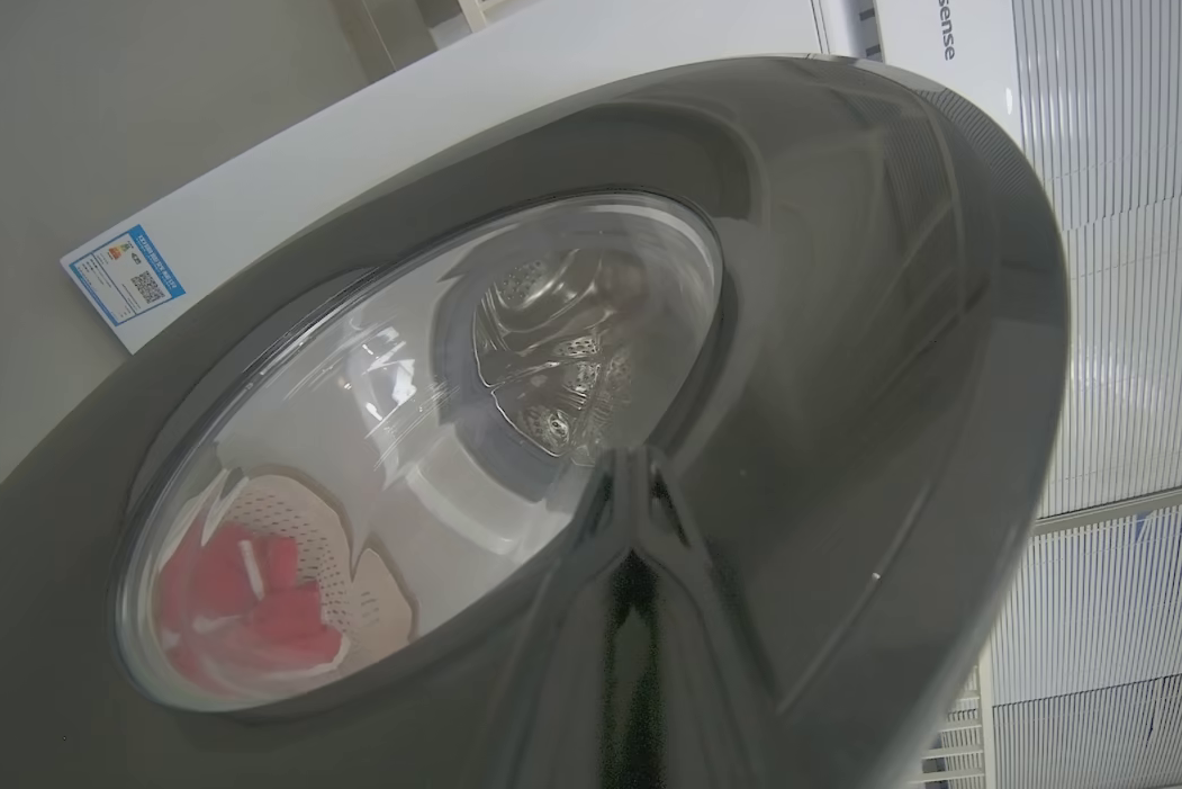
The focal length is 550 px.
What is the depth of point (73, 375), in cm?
49.6
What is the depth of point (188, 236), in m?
0.449
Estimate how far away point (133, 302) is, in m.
0.486
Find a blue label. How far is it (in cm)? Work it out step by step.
Position in the image: (124, 277)
Edge pixels: (105, 240), (143, 314)
Span in pixels = √((143 - 105)² + (314 - 240)²) = 83 px
Physical span ≈ 7.0 cm
Depth = focal length × physical span / span in pixels = 550 × 7.0 / 83 = 46.4 cm
